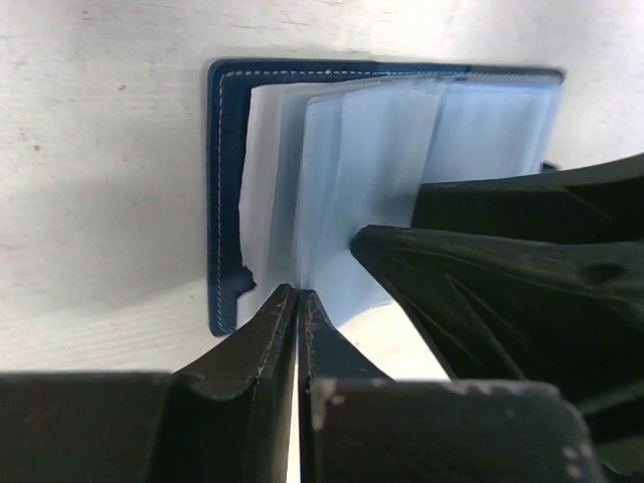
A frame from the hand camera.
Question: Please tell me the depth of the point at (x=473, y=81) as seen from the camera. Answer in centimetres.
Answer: Looks like 17.1 centimetres.

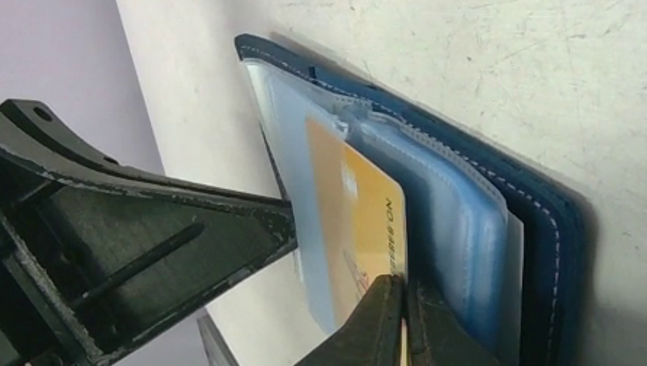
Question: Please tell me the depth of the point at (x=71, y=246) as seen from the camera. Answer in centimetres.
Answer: Looks like 22.2 centimetres.

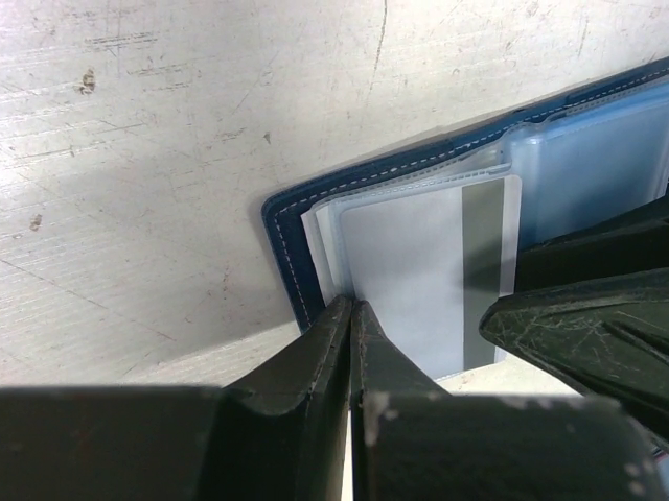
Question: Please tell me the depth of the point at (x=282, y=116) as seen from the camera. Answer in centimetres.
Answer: Looks like 11.1 centimetres.

